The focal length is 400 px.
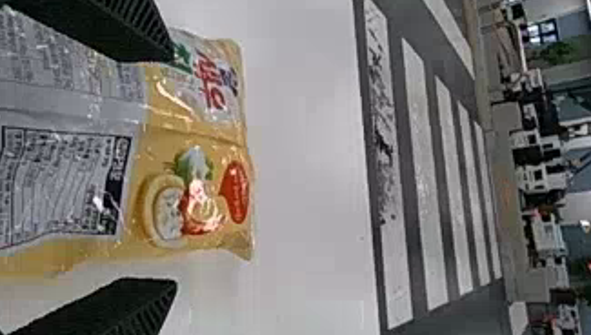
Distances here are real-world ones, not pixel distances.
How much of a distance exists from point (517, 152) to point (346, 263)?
9119mm

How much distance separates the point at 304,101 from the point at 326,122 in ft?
0.175

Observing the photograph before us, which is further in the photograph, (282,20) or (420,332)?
(420,332)

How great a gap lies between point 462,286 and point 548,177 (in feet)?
20.081

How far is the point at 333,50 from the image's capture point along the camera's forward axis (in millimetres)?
603

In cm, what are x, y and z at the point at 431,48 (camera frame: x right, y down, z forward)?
(146.5, -128.0, 414.5)

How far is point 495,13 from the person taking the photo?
6.546m

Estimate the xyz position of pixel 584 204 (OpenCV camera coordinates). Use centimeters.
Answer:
(911.6, 117.5, 1183.3)

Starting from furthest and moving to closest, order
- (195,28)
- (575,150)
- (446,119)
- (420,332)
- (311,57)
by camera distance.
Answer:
(575,150) → (446,119) → (420,332) → (311,57) → (195,28)

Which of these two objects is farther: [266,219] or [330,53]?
[330,53]

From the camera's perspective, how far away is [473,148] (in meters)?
5.214

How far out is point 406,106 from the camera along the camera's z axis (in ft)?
10.403

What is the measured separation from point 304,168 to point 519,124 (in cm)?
670.1

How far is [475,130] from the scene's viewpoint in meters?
5.500

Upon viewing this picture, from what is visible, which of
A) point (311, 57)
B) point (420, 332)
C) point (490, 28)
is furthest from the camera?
point (490, 28)

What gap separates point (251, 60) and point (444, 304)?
3297 mm

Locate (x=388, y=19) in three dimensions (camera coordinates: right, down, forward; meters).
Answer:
(0.747, -1.192, 3.125)

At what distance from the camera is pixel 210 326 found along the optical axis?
33.4 cm

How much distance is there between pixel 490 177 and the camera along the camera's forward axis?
5.913 metres

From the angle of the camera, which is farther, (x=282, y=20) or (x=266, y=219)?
(x=282, y=20)

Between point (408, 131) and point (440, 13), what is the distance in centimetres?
252.2

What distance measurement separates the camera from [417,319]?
8.810 ft

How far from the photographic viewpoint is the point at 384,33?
2994 millimetres
